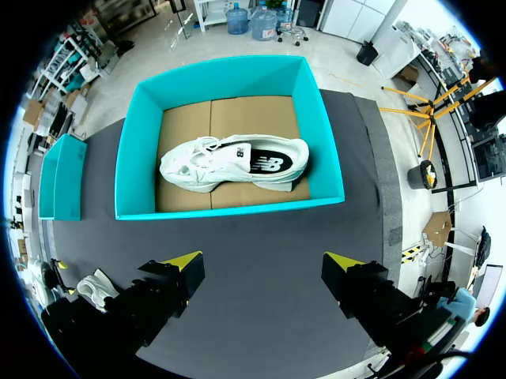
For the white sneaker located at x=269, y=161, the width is 7.6 cm.
